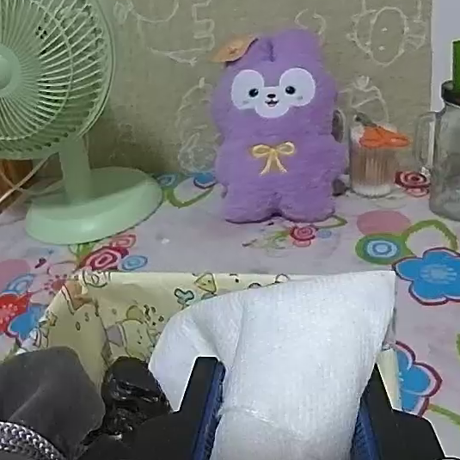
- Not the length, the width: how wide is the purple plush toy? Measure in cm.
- 12.0 centimeters.
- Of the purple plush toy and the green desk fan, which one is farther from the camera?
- The purple plush toy.
